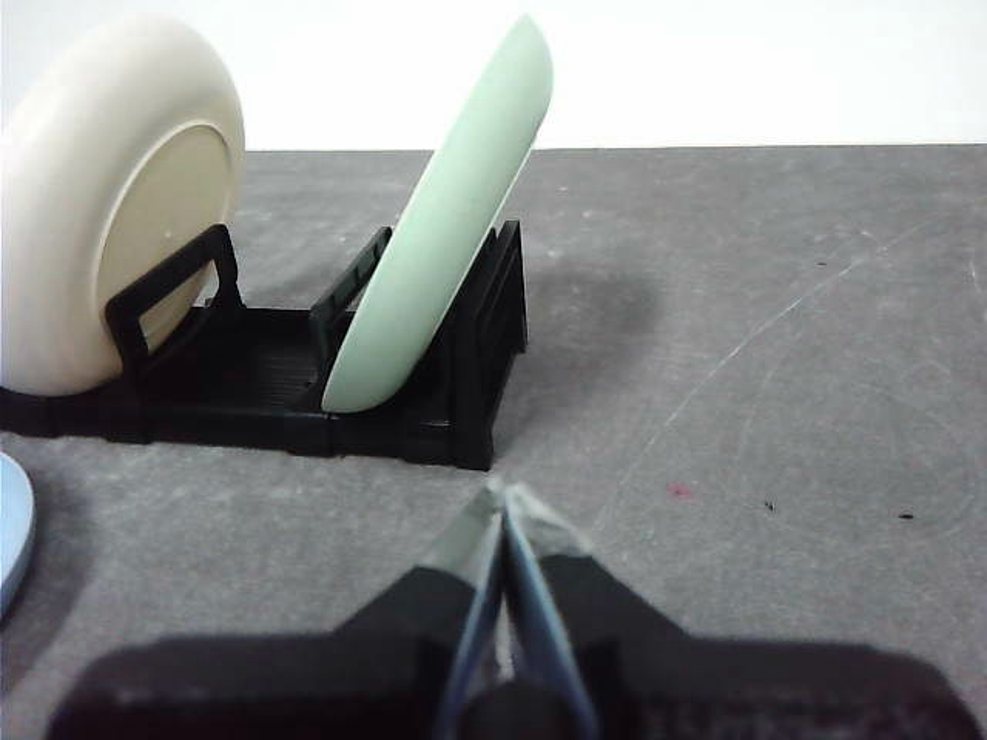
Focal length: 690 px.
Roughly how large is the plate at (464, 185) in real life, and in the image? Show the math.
True span ≈ 17.0 cm
Edge pixels: (347, 412), (542, 35)
Span in pixels = √((542 - 347)² + (412 - 35)²) = 424 px
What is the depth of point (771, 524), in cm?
28.4
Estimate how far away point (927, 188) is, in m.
0.579
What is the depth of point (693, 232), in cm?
54.0
